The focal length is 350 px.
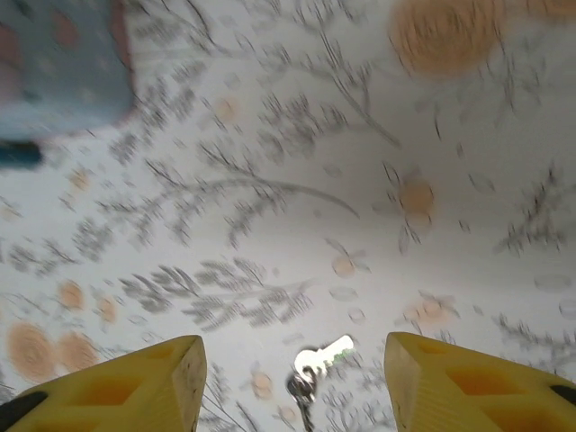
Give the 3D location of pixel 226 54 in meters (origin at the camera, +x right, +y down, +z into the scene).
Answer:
(-0.029, -0.073, 0.158)

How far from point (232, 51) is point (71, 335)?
0.620ft

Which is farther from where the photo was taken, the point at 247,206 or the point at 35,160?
the point at 35,160

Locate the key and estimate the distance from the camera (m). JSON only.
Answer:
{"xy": [322, 355], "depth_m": 0.162}

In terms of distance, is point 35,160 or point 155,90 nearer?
point 155,90

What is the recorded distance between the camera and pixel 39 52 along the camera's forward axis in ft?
0.424

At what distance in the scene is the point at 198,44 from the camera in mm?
162

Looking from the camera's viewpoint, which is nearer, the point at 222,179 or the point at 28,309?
the point at 222,179

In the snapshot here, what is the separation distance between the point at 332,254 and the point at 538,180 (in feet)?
0.272

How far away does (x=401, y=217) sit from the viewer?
144mm

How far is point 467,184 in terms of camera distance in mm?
135

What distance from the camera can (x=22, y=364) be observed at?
0.228 metres

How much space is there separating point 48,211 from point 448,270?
217mm

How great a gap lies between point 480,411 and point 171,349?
6.3 cm

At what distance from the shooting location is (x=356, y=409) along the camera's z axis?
0.160m

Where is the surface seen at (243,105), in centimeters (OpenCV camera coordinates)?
(-2.1, -5.0, 15.9)

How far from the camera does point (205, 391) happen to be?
18.5 cm

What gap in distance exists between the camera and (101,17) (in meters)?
0.160
